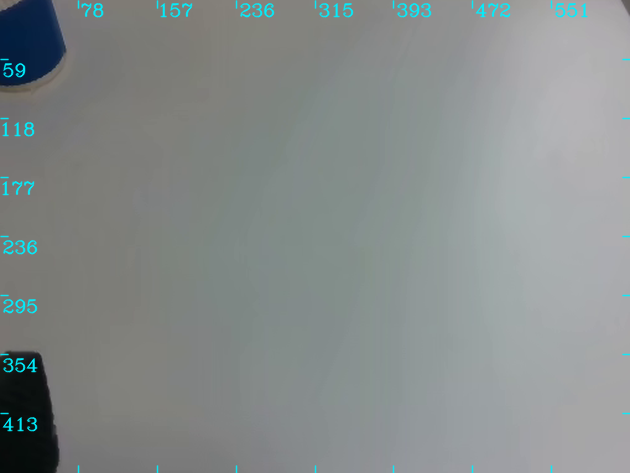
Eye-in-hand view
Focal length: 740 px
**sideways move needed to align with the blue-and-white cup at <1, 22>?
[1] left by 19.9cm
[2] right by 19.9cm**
1

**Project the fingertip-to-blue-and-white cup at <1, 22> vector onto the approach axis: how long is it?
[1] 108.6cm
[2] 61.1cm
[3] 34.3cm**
3

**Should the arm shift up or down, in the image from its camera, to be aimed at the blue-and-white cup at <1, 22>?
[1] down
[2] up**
2

